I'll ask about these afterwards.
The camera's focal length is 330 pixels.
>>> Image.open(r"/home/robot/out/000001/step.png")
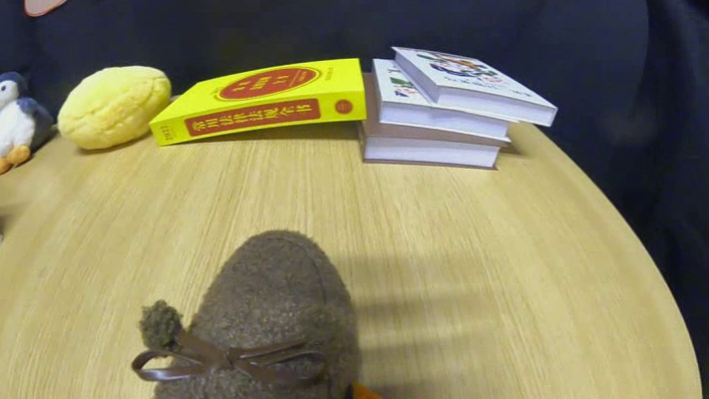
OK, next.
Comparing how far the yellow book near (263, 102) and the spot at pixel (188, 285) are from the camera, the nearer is the spot at pixel (188, 285).
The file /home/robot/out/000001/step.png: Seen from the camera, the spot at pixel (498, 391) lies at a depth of 14.5 cm.
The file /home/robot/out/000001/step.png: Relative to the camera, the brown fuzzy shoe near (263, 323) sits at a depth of 12.2 cm.
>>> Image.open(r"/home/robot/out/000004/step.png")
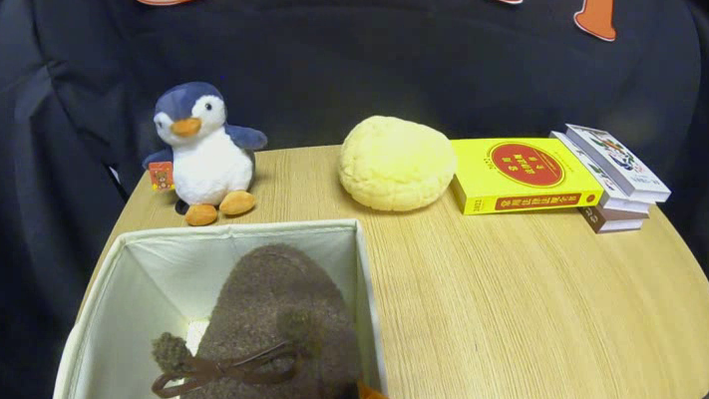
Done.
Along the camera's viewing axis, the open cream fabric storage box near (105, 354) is 15.4 cm out.
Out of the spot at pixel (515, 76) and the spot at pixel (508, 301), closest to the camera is the spot at pixel (508, 301).
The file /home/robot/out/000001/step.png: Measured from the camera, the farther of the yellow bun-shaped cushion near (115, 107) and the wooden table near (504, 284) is the yellow bun-shaped cushion.
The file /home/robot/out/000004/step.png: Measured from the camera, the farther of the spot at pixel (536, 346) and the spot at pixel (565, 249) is the spot at pixel (565, 249).
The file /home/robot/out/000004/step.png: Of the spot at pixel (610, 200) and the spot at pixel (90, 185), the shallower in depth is the spot at pixel (610, 200).
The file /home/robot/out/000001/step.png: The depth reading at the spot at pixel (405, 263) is 23.3 cm.
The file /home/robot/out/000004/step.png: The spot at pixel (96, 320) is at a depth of 15.7 cm.
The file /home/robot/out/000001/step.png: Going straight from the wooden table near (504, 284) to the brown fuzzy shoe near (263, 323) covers 17.8 cm.
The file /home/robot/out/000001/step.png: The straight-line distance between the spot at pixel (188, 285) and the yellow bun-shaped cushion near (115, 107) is 31.7 cm.
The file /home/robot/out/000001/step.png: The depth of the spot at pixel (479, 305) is 20.1 cm.
